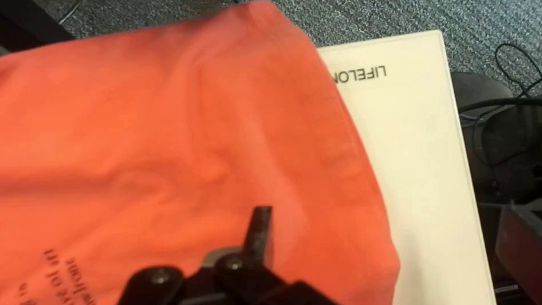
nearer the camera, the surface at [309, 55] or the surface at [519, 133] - the surface at [309, 55]
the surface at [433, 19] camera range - 1.06 metres
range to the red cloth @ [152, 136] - 0.22 metres
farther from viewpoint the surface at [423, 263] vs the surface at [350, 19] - the surface at [350, 19]
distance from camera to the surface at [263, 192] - 0.21 metres
